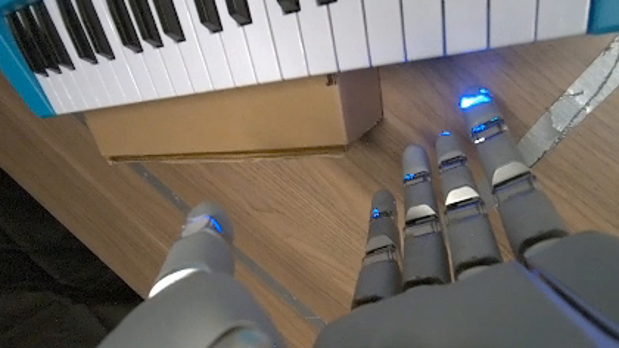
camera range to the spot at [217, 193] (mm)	387
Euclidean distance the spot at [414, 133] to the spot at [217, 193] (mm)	239
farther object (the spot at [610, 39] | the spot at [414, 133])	spot at [414, 133]
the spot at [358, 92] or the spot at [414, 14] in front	spot at [414, 14]
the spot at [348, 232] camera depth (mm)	307
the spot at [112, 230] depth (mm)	559
